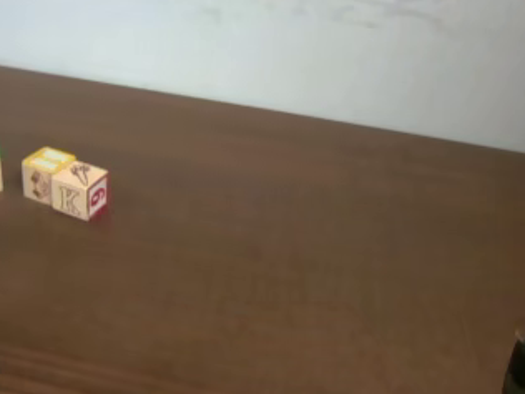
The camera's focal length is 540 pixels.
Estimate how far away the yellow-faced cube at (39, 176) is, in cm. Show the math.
True size ≈ 4.2 cm
Edge pixels: (28, 197), (55, 149)
Size in the image = √((55 - 28)² + (197 - 149)²) = 55 px
Depth = focal length × true size / size in the image = 540 × 4.2 / 55 = 41.2 cm
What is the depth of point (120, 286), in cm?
34.7
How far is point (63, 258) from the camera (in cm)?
36.1
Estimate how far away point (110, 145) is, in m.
0.506
